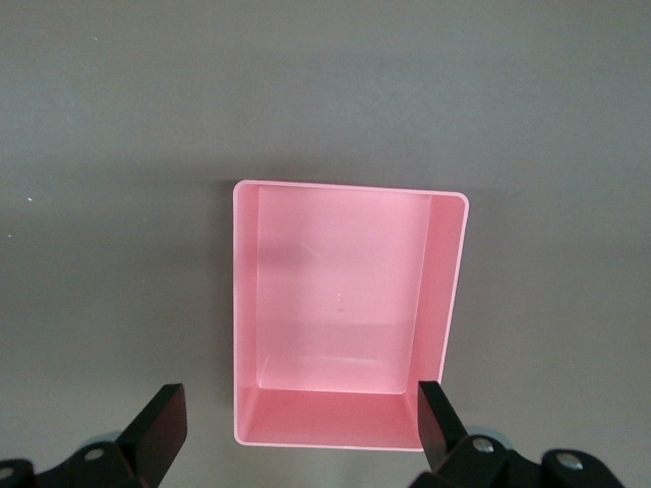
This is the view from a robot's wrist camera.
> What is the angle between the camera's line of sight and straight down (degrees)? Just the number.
15
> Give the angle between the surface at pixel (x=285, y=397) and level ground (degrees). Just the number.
84
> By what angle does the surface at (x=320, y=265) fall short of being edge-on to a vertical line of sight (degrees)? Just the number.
89
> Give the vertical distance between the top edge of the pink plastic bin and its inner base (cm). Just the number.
9.3
